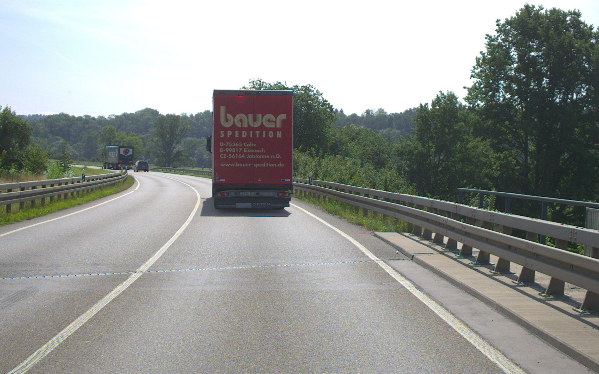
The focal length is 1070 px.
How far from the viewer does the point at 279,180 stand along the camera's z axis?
3363 centimetres

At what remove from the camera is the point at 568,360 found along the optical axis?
853 centimetres

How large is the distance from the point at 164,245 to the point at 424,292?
317 inches

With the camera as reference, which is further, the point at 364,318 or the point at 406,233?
the point at 406,233

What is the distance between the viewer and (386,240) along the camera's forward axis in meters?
21.7

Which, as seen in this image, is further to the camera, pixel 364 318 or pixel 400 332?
pixel 364 318

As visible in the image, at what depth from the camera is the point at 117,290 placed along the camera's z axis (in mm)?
13127

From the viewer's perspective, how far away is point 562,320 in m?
10.3

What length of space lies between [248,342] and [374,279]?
543 centimetres

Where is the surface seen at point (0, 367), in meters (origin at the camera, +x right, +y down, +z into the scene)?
(-2.24, 1.38, 8.08)

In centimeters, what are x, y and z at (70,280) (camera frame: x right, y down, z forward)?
(-304, 129, 1432)

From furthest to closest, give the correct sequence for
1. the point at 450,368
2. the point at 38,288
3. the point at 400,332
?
1. the point at 38,288
2. the point at 400,332
3. the point at 450,368

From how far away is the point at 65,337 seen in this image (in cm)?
947

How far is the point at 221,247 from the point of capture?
19.6m

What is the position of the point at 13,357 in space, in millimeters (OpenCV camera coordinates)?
(-2273, 1387, 8543)

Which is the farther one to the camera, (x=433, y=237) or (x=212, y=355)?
(x=433, y=237)

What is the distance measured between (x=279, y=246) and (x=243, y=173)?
1385cm

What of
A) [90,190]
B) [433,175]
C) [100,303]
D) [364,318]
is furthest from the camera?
[433,175]

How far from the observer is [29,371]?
7.94 m

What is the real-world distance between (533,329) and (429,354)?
1.71 m

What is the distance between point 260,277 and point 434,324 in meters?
4.88

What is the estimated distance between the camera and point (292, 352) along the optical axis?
8.90 meters

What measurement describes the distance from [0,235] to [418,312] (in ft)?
44.7
